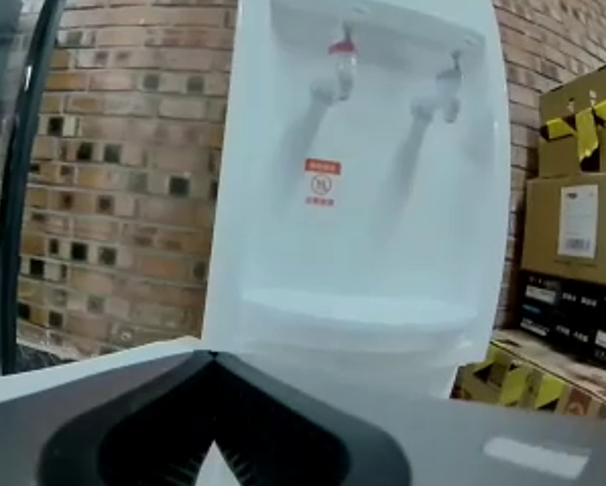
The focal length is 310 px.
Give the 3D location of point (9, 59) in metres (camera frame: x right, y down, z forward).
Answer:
(-0.537, -0.348, 0.337)

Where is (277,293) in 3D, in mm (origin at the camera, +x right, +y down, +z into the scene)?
(-21, 45, 274)

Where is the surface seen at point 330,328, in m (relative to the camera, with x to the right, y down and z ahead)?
(0.023, 0.067, 0.247)

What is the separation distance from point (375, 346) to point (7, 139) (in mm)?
671

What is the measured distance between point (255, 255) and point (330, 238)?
0.248 feet

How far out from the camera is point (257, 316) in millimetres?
251

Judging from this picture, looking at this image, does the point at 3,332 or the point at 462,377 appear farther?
the point at 462,377

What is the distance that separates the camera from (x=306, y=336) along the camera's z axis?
0.251m

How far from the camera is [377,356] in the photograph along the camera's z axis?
0.935ft

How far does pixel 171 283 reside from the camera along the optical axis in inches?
25.04

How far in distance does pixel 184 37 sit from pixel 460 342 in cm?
76.0

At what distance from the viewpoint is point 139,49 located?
0.555m

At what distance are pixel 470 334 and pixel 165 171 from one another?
60.4 cm

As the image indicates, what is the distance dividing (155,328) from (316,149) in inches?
22.48

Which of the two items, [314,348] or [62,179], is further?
[62,179]

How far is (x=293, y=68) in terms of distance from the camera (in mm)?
270

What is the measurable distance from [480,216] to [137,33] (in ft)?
2.517

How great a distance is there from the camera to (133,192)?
59.5 cm

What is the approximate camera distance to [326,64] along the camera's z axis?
0.917 ft

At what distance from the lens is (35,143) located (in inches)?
20.55

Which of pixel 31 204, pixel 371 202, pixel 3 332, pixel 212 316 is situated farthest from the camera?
pixel 31 204

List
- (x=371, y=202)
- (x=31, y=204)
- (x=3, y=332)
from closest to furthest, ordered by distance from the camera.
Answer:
(x=371, y=202)
(x=3, y=332)
(x=31, y=204)

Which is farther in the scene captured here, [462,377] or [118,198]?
[462,377]
